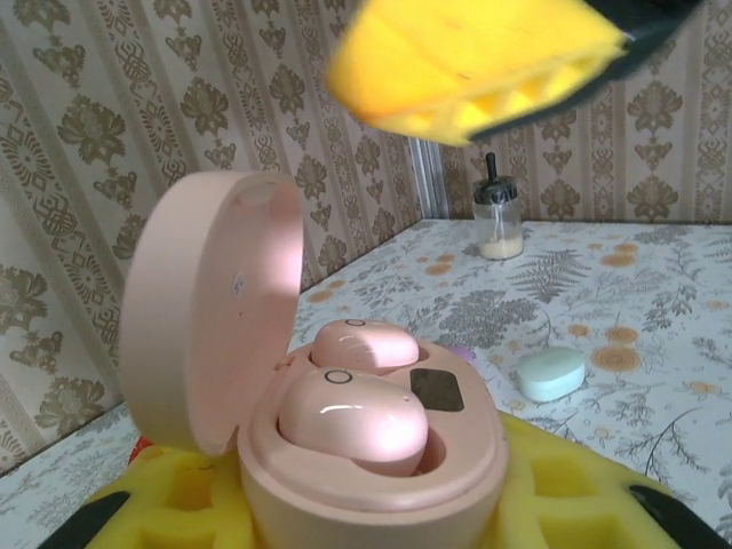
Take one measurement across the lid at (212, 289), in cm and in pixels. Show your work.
Actual size ≈ 3.5 cm
Opposite edges: (184, 449), (233, 173)
Size in pixels = √((233 - 184)² + (449 - 173)²) = 280 px
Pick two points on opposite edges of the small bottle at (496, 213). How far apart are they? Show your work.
Actual size ≈ 15.1 cm
Opposite edges: (491, 153), (501, 259)
Size in pixels = √((501 - 491)² + (259 - 153)²) = 106 px
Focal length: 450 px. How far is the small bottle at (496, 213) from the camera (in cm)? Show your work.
Depth = focal length · actual size / size in pixels = 450 · 15.1 / 106 = 64.1 cm
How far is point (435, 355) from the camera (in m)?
0.09
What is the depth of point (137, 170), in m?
0.52
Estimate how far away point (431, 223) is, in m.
0.88
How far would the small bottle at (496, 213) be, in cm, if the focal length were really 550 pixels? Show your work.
Depth = focal length · actual size / size in pixels = 550 · 15.1 / 106 = 78.3 cm
